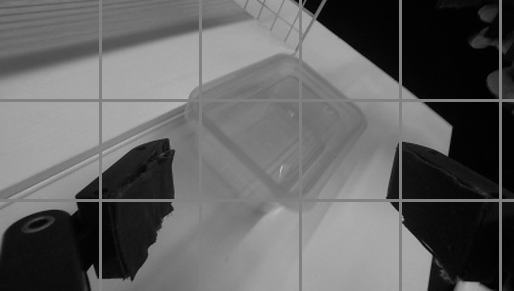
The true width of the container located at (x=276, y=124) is 110mm.
